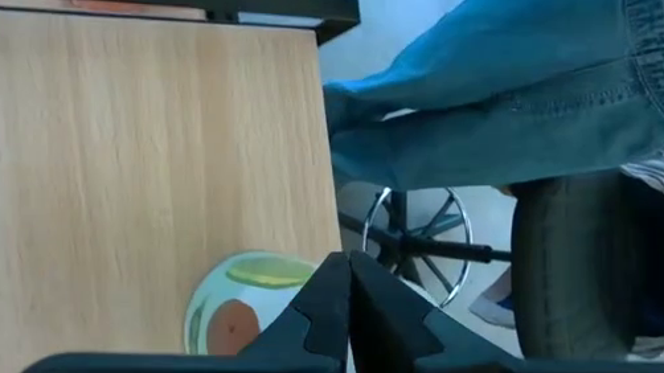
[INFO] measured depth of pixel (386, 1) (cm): 158.4
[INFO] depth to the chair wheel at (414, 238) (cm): 132.6
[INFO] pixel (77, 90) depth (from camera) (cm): 15.0
